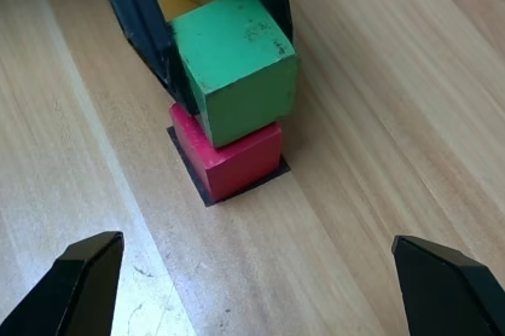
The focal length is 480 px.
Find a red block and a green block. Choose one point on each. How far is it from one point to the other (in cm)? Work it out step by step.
Red block: at (237, 166), depth ≈ 22.8 cm
Green block: at (239, 58), depth ≈ 18.5 cm
Gap across the image ≈ 3.6 cm
Depth gap = 22.8 - 18.5 = 4.3 cm
Distance = √(gap across the image² + depth gap²) = √(3.6² + 4.3²) = 5.6 cm
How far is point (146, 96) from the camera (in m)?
0.279
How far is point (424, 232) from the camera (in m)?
0.235
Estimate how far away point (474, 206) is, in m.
0.237
